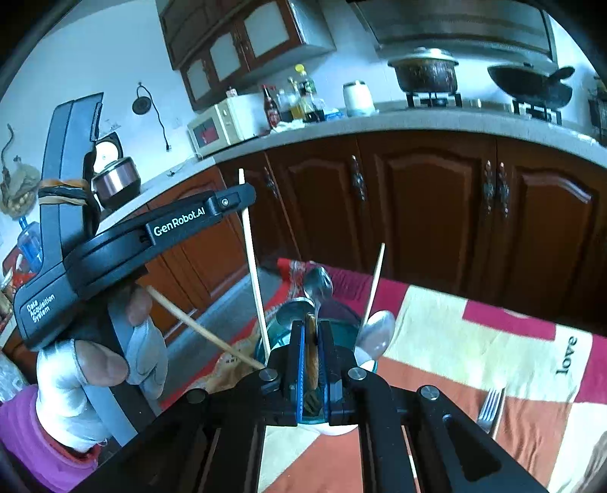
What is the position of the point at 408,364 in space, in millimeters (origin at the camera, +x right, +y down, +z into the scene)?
(143, 132, 284)

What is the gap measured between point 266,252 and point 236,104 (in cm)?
89.1

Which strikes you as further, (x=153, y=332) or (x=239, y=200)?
(x=239, y=200)

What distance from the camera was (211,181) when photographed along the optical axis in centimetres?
107.0

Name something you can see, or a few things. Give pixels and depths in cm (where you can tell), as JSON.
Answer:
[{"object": "stove pots", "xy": [425, 72]}, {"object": "patterned cloth", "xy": [455, 341], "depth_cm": 25.9}, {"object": "cup", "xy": [342, 330], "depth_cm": 23.8}]

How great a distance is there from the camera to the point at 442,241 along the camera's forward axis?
62.1 centimetres

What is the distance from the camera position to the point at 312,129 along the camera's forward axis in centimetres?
63.8

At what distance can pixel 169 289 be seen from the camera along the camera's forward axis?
1.03 meters

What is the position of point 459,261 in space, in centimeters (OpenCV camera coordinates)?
(48.2, -2.5, 61.9)

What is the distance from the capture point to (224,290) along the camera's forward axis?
4.267ft

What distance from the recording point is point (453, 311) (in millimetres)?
273

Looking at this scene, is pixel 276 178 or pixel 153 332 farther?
pixel 276 178

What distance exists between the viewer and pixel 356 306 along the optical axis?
36.3cm

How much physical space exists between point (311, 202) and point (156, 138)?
48.96 inches

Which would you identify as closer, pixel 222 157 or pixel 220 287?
pixel 222 157

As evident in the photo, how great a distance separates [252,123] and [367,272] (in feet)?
3.40

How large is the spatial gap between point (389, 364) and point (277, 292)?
28.4 centimetres

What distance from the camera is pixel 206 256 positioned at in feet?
3.81
